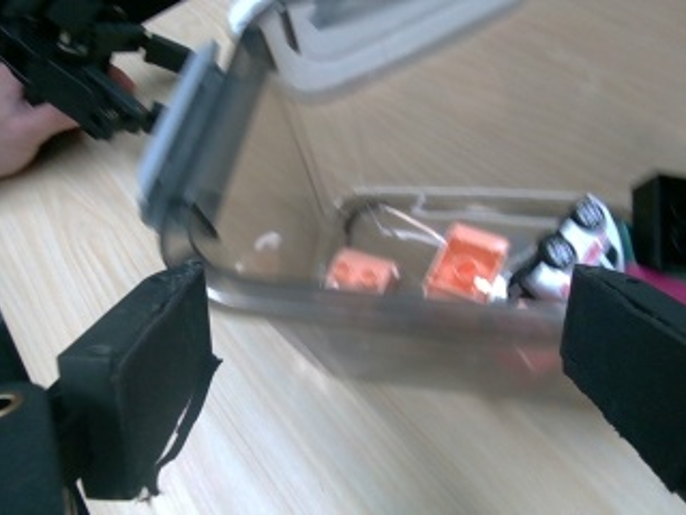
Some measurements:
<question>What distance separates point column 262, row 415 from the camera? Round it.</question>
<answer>24 centimetres.</answer>
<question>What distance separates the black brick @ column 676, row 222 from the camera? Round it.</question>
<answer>22 centimetres.</answer>
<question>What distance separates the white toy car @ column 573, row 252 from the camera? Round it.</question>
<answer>22 centimetres.</answer>
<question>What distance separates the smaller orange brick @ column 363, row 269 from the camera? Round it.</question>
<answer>26 centimetres.</answer>
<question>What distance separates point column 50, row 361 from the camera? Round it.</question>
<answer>28 centimetres.</answer>
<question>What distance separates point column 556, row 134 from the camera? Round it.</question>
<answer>32 centimetres.</answer>
